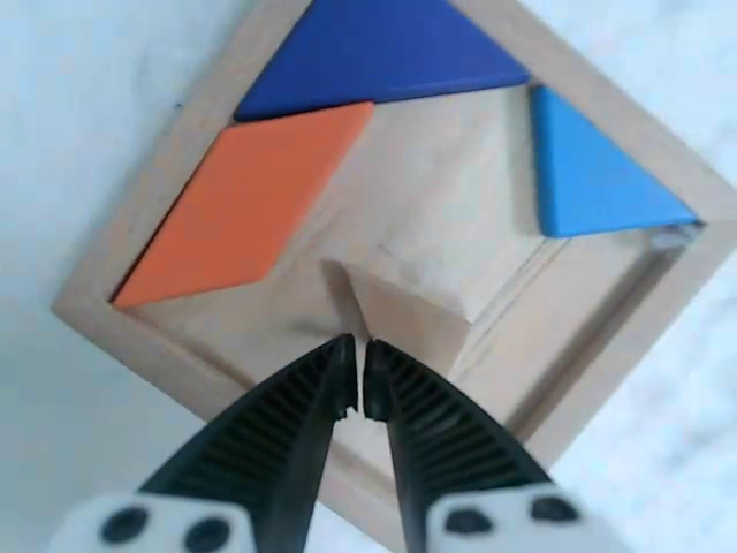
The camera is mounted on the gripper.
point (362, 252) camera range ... 13.5 centimeters.
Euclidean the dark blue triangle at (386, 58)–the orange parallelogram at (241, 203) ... 4.8 centimeters.
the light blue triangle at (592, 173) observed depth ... 12.5 centimeters.
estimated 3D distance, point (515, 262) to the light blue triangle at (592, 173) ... 2.8 centimeters.
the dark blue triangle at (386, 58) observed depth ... 12.1 centimeters.
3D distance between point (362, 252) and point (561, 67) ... 6.4 centimeters.
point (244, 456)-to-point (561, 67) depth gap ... 3.4 centimeters.
